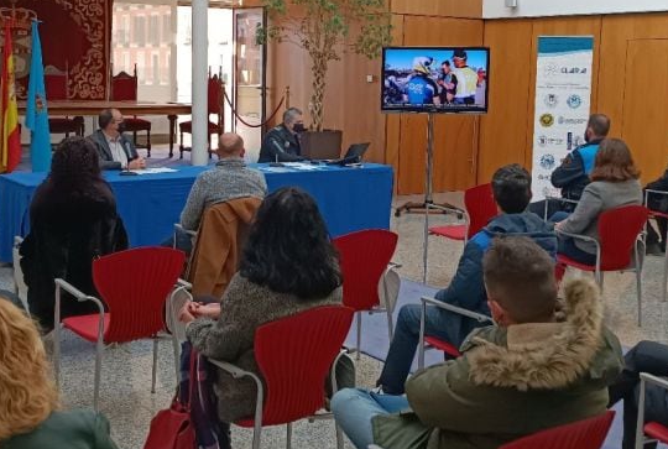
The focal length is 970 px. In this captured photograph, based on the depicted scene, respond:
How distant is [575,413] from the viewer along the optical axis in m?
2.40

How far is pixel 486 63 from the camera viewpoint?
34.7 feet

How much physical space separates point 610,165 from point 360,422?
159 inches

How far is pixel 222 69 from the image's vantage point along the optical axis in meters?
17.5

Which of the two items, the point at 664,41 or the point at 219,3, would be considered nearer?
the point at 664,41

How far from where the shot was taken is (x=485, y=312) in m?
4.12

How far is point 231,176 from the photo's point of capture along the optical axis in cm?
524

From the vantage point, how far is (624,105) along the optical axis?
11294 mm

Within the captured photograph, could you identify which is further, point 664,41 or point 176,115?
point 176,115

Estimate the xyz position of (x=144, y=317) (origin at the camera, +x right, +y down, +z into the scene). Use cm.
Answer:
(-86, 42, 437)

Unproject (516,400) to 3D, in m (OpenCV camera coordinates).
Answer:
(0.44, 0.42, 2.33)

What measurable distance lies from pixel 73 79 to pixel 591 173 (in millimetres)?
11088

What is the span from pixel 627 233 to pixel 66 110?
9363 mm

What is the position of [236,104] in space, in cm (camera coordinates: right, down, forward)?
(-158, -195, 1572)

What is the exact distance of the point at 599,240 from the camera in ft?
20.0

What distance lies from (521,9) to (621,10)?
1589mm

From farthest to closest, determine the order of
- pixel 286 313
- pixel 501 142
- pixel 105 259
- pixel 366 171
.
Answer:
pixel 501 142 → pixel 366 171 → pixel 105 259 → pixel 286 313

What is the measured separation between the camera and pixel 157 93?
58.9 ft

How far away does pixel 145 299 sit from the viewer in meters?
4.34

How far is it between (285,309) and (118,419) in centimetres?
151

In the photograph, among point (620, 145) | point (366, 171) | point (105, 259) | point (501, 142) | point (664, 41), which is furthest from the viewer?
point (501, 142)

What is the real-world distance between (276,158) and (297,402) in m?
6.03

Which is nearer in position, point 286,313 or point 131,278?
point 286,313
